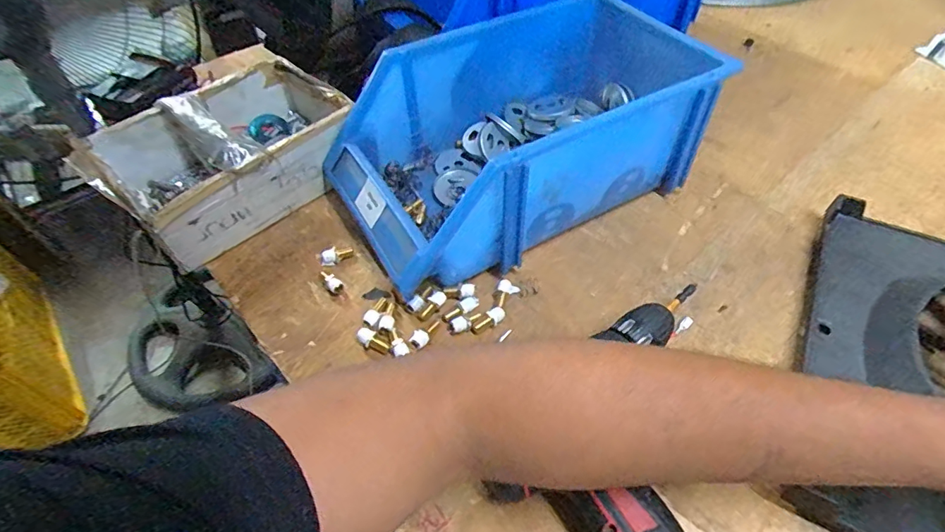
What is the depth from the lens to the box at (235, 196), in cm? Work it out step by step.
Edges: (127, 211), (330, 87)
True span across the view ≈ 23.8 cm
Span in pixels = √((330 - 127)² + (211 - 87)²) = 238 px
Focal length ≈ 490 px
Depth = focal length × true span / span in pixels = 490 × 23.8 / 238 = 49.0 cm
